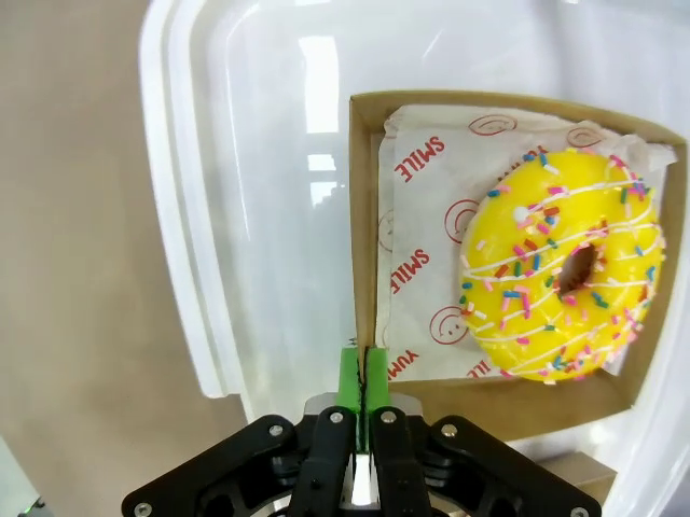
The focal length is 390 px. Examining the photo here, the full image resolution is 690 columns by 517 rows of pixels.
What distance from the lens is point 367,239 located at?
14.4cm

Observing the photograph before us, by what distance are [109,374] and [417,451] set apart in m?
0.17

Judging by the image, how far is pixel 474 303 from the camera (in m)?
0.13

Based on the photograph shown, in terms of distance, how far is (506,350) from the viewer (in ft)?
0.44

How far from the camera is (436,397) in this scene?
0.537 ft

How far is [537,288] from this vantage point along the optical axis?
12.3cm

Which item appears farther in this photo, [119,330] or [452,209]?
[119,330]

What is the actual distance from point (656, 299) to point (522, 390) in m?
0.07

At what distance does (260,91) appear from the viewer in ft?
0.43

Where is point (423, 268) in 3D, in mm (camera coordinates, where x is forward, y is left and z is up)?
(154, -31, -1)

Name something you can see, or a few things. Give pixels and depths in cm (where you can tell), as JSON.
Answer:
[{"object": "paper liner", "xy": [414, 217], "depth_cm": 14.8}, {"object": "yellow donut", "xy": [561, 270]}, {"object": "shallow card tray", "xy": [364, 217], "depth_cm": 14.0}]

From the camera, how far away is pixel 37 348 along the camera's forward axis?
0.595ft

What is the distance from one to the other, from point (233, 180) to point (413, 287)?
0.270 feet

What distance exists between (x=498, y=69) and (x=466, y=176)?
0.146ft

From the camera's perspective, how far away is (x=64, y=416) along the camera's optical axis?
0.20 meters

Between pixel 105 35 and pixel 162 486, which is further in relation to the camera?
pixel 105 35

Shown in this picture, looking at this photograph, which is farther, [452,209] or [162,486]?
[452,209]

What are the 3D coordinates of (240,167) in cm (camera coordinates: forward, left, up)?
(14.1, 4.0, 3.8)
